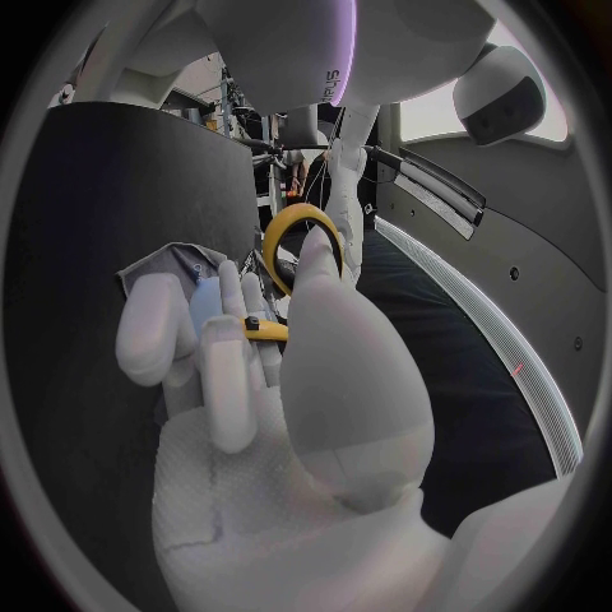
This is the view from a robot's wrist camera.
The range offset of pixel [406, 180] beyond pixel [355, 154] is 0.13 m.
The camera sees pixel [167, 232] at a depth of 0.24 m.
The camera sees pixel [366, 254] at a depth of 2.07 m.
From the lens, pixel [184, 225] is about 0.28 m away.
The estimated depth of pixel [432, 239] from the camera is 1.50 m.
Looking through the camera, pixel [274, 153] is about 0.76 m away.
